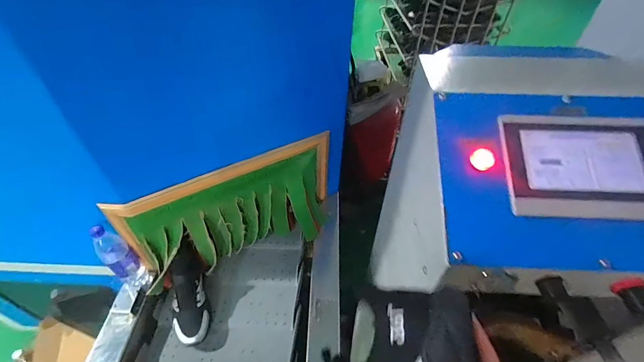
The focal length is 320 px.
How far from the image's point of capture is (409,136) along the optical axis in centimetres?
61.9

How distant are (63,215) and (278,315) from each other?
0.926 meters

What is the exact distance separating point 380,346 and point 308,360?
514mm

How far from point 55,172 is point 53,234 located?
23.6 centimetres

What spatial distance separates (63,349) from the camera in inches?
50.48

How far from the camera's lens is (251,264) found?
0.981 meters

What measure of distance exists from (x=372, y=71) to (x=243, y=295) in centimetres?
118.0

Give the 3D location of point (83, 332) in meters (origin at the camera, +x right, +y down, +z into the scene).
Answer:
(-0.959, 0.607, 1.254)

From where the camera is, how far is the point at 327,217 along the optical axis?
1.076 meters

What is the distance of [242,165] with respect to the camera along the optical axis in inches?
34.95

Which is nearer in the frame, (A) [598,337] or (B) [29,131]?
(A) [598,337]

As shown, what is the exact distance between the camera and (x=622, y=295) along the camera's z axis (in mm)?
416

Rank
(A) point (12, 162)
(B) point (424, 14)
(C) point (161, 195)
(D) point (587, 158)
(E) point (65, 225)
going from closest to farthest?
(D) point (587, 158) → (C) point (161, 195) → (A) point (12, 162) → (E) point (65, 225) → (B) point (424, 14)

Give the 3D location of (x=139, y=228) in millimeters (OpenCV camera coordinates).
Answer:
(-463, 121, 797)

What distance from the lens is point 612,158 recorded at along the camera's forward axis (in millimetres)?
444

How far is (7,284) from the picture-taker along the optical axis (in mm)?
1119

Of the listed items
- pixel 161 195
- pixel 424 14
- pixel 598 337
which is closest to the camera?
pixel 598 337

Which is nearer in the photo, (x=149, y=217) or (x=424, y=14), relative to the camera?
(x=149, y=217)

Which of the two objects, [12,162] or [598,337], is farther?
[12,162]

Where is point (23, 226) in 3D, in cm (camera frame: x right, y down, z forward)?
(-104.2, 15.9, 108.7)

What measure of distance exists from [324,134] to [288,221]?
32.8cm

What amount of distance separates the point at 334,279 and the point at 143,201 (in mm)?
536

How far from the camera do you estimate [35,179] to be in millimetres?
1085
